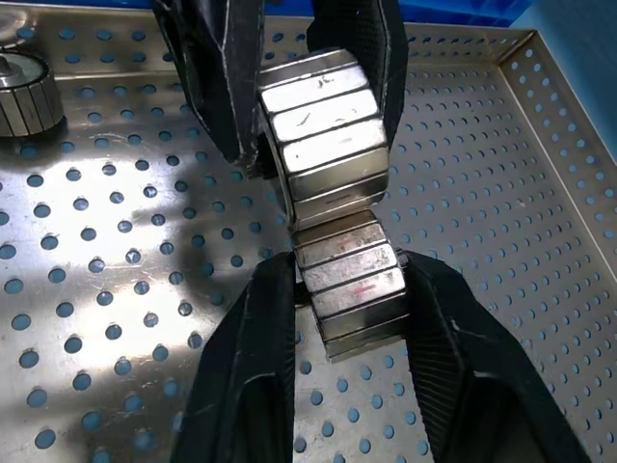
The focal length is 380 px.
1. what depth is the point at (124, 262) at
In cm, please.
16.0 cm.
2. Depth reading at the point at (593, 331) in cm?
26.9 cm.
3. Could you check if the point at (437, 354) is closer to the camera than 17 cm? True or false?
True.
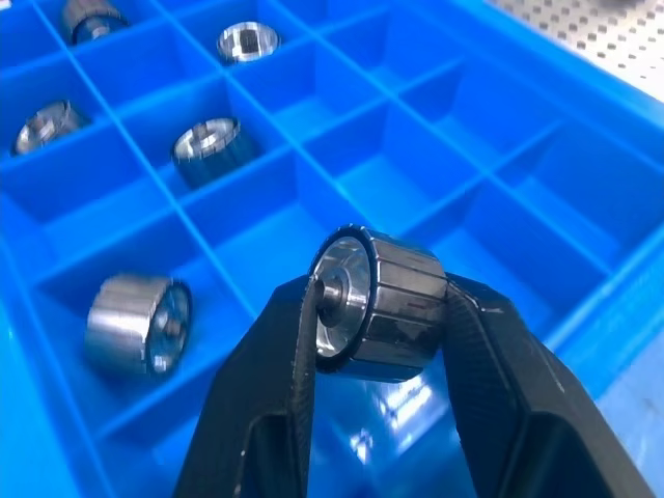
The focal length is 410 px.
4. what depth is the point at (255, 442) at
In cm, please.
5.6 cm.
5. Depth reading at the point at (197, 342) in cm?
15.2 cm.
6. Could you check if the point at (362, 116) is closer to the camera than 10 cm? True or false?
False.
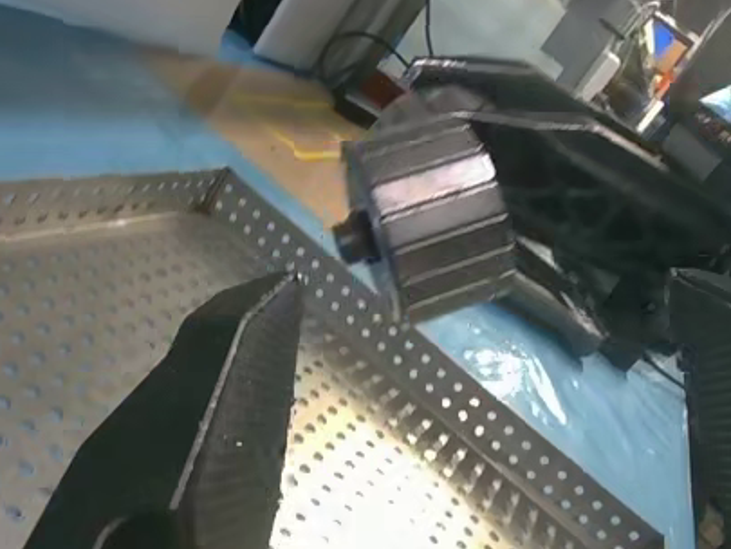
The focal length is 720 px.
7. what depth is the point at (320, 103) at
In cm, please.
99.4 cm.
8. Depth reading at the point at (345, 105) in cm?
99.5 cm.
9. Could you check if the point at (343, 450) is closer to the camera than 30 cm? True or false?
False.
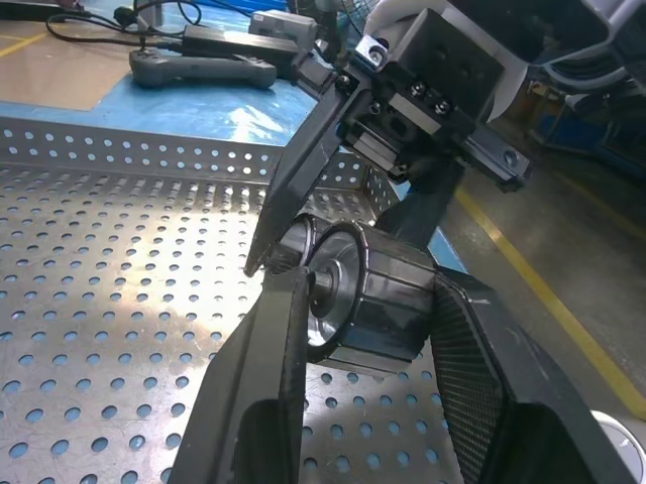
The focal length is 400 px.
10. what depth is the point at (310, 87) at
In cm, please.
15.3 cm.
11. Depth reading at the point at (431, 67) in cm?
12.7 cm.
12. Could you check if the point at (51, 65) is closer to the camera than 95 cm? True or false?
True.
